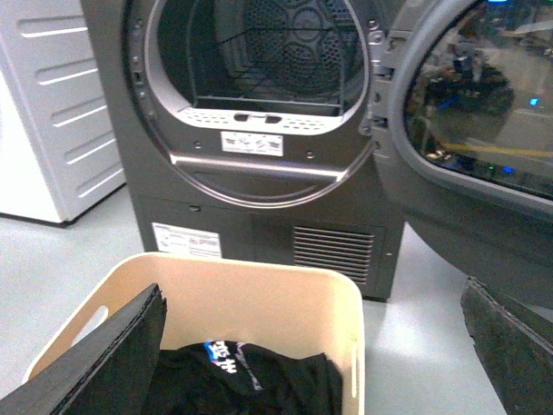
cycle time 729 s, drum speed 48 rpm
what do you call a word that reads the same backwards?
A palindrome.
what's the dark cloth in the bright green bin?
The bin is beige, not green; the cloth looks like a black garment.
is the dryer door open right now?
Yes, the door is swung open to the right.
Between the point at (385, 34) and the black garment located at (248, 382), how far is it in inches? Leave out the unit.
21.3
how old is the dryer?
Can't tell its age from the photo.
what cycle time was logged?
729 s
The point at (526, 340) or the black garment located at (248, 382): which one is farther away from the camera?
black garment located at (248, 382)
